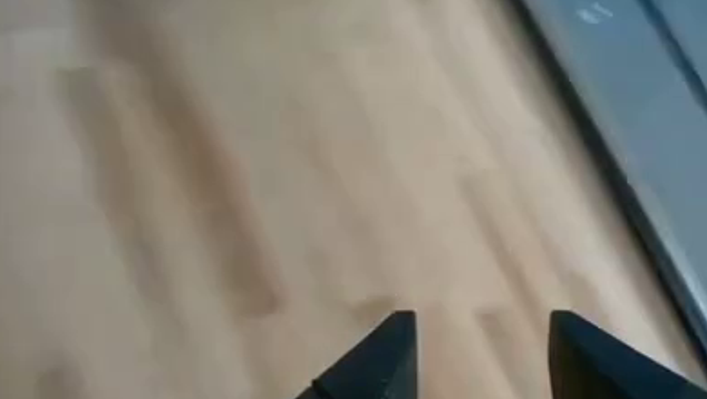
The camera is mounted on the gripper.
The point at 327,160 has a depth from the camera of 49.8 cm.
The point at 617,307 appears at a camera distance of 50.0 cm.
In camera coordinates, the point at 383,104 has a depth of 53.0 cm.
Of the two, the point at 454,338 and the point at 695,8, the farther is the point at 695,8.
The camera is separated from the point at 283,113 by 50.6 cm.
Going straight from the point at 454,338 to the point at 452,314 covers 1.9 cm.
